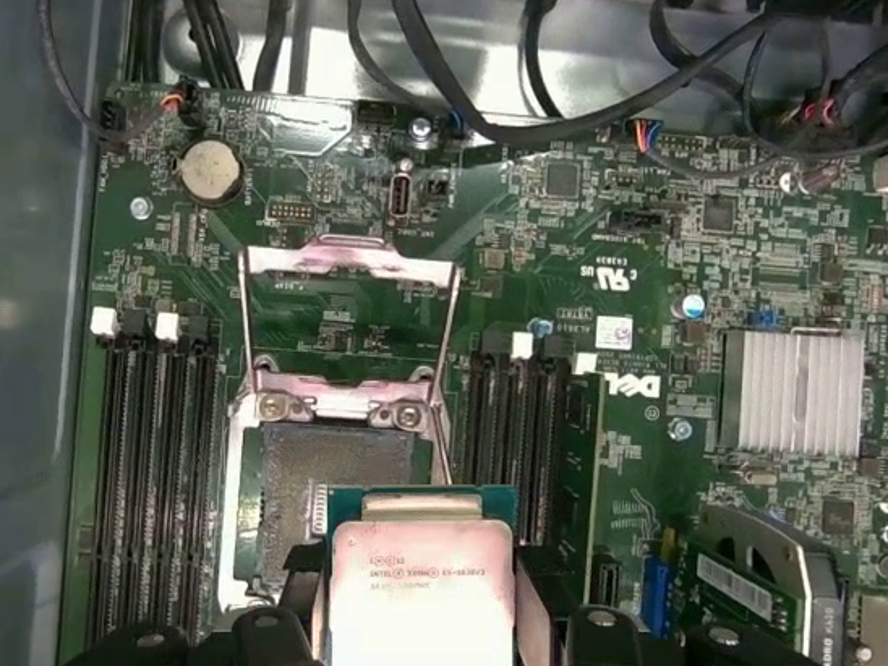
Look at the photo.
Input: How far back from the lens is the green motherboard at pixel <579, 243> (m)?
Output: 0.229 metres.
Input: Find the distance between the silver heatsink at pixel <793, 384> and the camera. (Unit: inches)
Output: 8.7 inches.
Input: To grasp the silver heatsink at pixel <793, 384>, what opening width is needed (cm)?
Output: 5.0 centimetres.
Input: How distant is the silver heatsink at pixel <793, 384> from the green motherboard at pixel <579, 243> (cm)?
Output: 8.9 centimetres.
